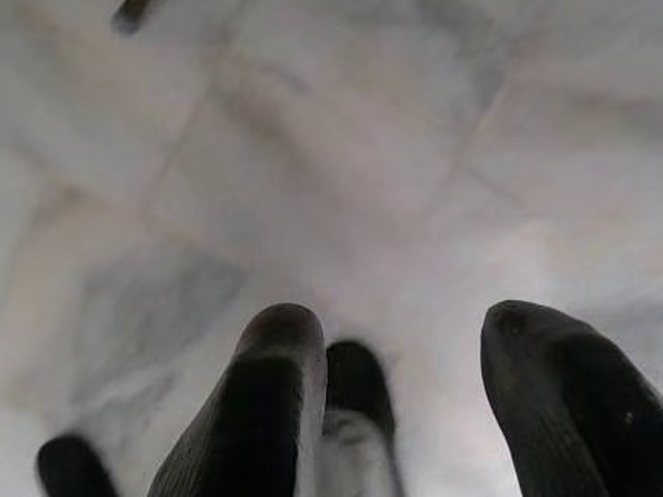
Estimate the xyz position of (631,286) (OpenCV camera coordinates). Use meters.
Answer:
(0.297, 0.038, 0.603)

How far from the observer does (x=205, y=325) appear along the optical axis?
2.159ft

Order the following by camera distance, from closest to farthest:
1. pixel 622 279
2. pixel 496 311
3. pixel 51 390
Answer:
pixel 496 311, pixel 622 279, pixel 51 390

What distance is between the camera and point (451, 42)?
25.60 inches

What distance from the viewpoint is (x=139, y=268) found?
675 mm

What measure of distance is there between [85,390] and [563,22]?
2.084 ft

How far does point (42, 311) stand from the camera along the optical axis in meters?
0.687

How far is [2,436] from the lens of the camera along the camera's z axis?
0.680 metres

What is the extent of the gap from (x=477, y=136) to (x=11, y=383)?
0.573m

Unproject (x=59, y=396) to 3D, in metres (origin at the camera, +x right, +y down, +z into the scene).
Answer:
(-0.299, 0.163, 0.674)

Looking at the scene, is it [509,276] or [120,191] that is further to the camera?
[120,191]

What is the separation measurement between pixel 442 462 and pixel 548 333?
1.884ft

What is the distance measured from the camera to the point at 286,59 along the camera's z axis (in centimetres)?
67.3

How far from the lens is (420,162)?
0.642 meters

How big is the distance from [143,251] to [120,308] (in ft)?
0.219

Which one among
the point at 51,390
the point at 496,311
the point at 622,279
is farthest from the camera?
the point at 51,390

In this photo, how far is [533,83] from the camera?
2.081 feet

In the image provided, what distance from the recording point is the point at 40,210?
704 mm

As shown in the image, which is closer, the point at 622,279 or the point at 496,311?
the point at 496,311

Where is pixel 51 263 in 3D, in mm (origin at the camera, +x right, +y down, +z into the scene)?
(-311, 18, 691)

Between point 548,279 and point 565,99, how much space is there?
0.600 feet

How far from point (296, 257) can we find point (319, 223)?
43 mm
